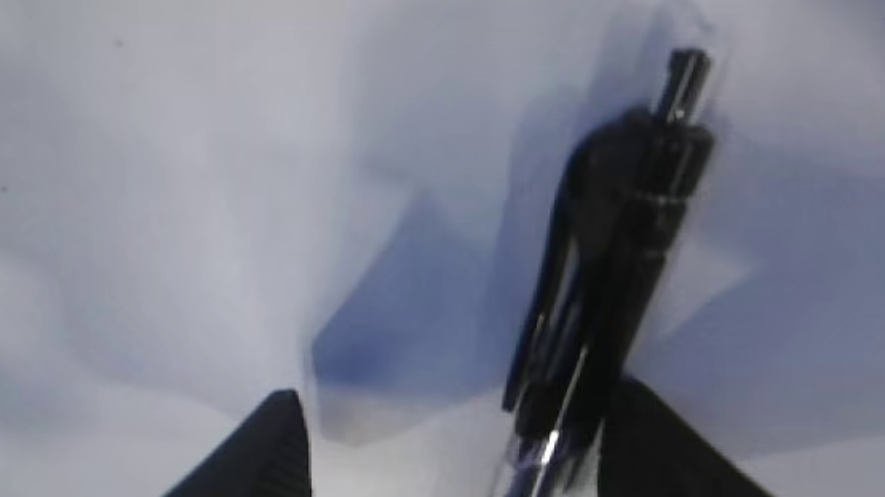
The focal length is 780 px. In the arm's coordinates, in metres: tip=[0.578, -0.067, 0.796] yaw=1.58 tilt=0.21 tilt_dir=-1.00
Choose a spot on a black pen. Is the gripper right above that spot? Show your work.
Black pen: at (631, 176)
Spot straight below the gripper: (451, 407)
Offset right in the picture ≈ 0.022 m
Offset up in the picture ≈ 0.043 m
Picture right, in the arm's axes = (cos(yaw), sin(yaw)) = (cos(1.58), sin(1.58)) = (-0.009, 1.000)
Picture up, in the arm's axes = (-sin(yaw), cos(yaw)) = (-1.000, -0.009)
Move = offset right × picture right + offset up × picture up = 0.022 × (-0.009, 1.000) + 0.043 × (-1.000, -0.009) = (-0.043, 0.022) m
New position = tip + move = (0.578, -0.067) + (-0.043, 0.022) = (0.535, -0.045) m
Length of the move = √((-0.043)² + 0.022²) = 0.048 m
Lined up (within 0.02 m)? 0.048 ≥ 0.02, so no
